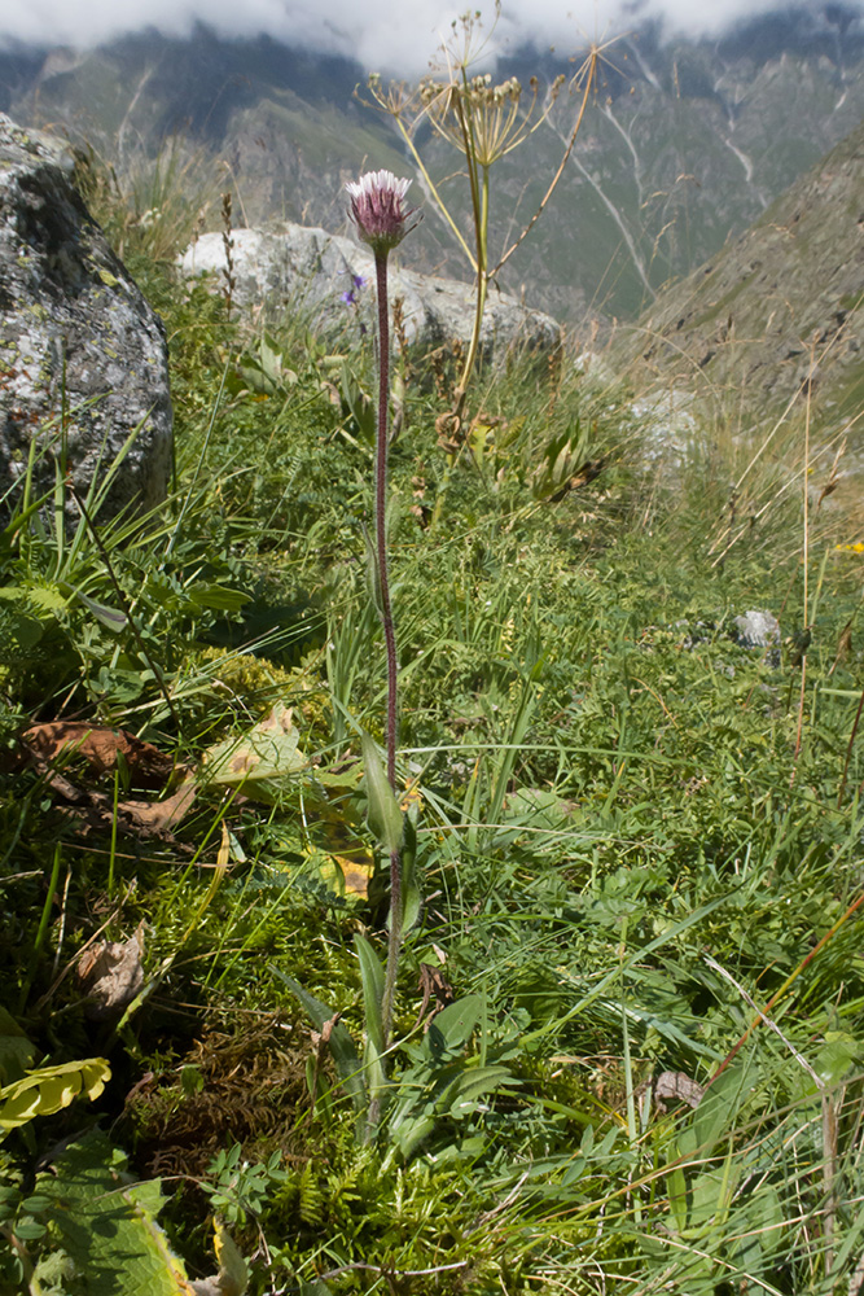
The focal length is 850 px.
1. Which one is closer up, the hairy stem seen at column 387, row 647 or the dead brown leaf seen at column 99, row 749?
Pretty sure it's the hairy stem.
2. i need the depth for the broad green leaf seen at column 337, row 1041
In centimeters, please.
Estimated at 24.9 cm.
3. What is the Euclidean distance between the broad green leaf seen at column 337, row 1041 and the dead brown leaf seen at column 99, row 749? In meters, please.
About 0.133 m.
